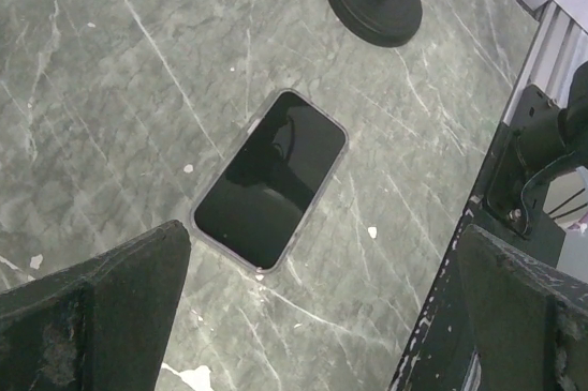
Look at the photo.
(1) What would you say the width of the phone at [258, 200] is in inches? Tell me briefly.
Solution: Around 2.8 inches across.
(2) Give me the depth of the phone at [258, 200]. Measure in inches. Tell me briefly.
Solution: 13.5 inches or so.
